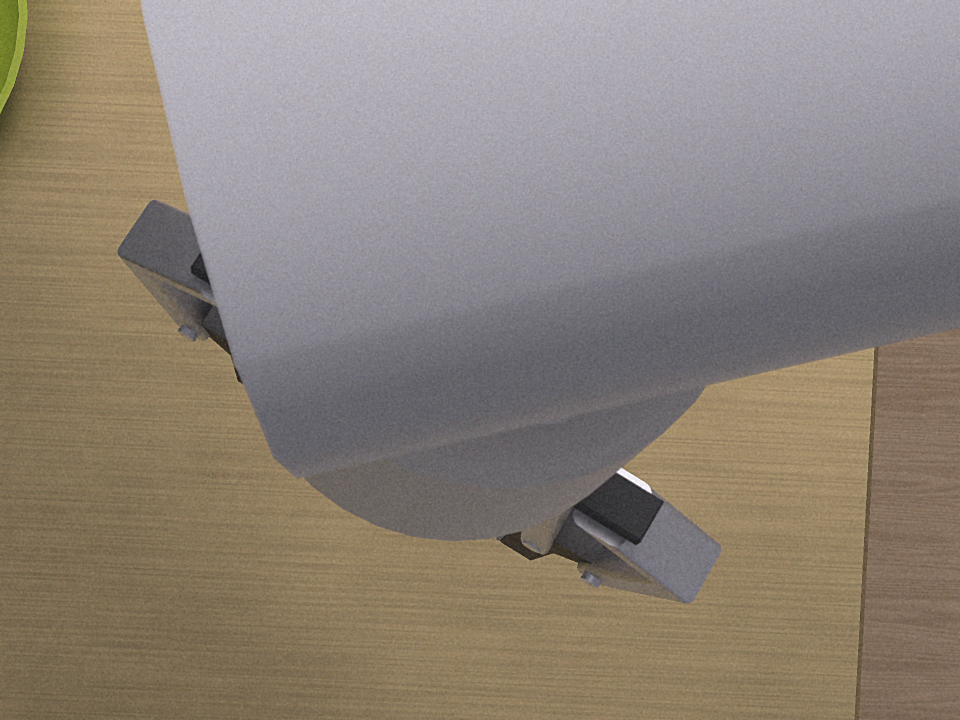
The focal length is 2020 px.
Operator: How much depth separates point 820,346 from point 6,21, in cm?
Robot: Point 6,21 is farther from the camera than point 820,346 by 49.7 centimeters.
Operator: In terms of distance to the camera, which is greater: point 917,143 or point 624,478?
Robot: Of point 917,143 and point 624,478, the one sitting further away is point 624,478.
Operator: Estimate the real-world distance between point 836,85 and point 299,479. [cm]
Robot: Straight-line distance, point 836,85 to point 299,479: 56.6 centimeters.
